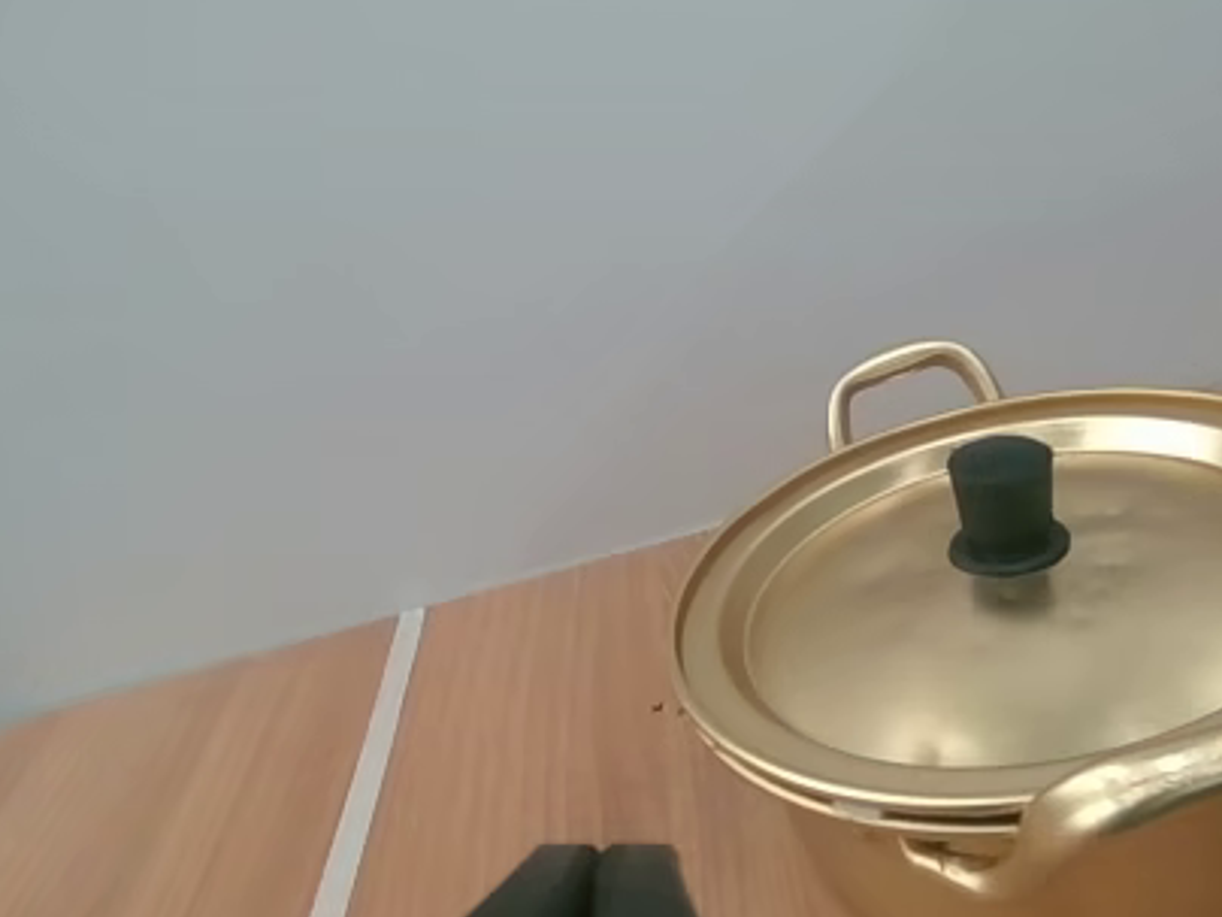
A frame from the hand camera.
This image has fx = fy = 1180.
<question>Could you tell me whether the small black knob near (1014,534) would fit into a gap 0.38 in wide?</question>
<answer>no</answer>
